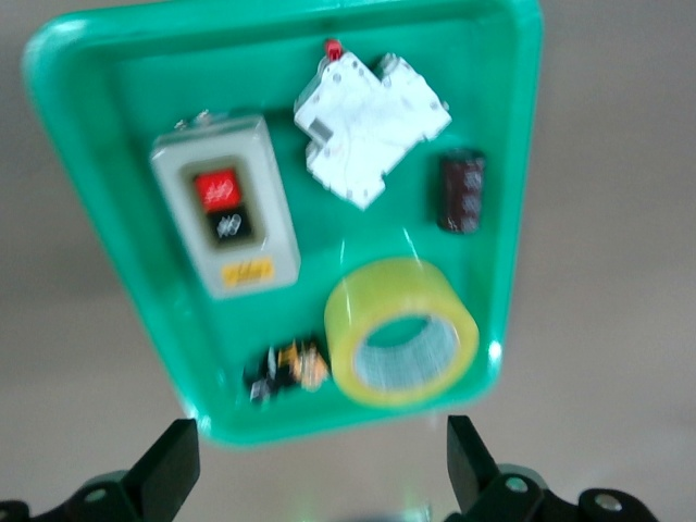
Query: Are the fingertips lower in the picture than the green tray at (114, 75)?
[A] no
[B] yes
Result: [B] yes
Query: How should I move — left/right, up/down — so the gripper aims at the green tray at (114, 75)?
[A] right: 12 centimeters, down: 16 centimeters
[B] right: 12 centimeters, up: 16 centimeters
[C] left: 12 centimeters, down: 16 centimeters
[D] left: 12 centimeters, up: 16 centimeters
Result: [D] left: 12 centimeters, up: 16 centimeters
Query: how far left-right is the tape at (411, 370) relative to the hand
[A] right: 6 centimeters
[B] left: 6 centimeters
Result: [A] right: 6 centimeters
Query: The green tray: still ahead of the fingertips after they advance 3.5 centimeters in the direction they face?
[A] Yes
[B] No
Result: [A] Yes
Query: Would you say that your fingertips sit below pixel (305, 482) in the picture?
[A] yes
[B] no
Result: [B] no
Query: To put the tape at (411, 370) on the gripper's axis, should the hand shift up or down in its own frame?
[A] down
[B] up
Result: [A] down
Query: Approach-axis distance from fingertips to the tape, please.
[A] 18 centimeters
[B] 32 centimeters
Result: [A] 18 centimeters
